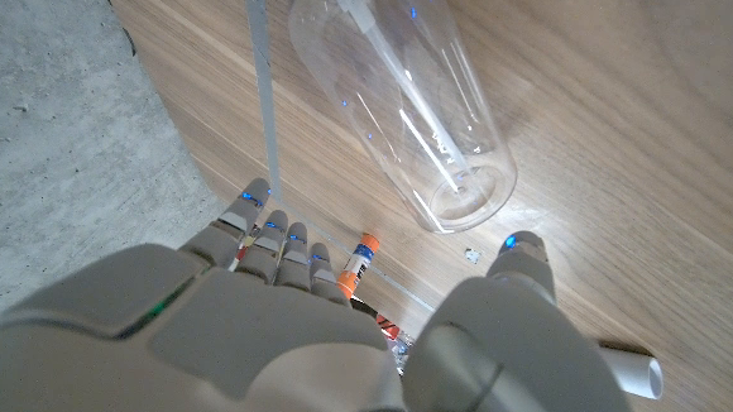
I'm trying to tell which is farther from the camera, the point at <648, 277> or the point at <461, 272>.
point at <461, 272>
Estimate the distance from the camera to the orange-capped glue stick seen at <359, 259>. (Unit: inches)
14.9
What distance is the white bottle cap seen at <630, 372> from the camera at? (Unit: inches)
10.5
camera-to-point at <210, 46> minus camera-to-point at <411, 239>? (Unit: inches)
-2.9
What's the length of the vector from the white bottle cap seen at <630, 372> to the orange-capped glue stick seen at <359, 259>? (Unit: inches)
11.2
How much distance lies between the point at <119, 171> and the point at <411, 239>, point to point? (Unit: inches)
18.9
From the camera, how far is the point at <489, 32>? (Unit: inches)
5.9
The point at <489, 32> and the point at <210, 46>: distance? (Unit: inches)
10.1
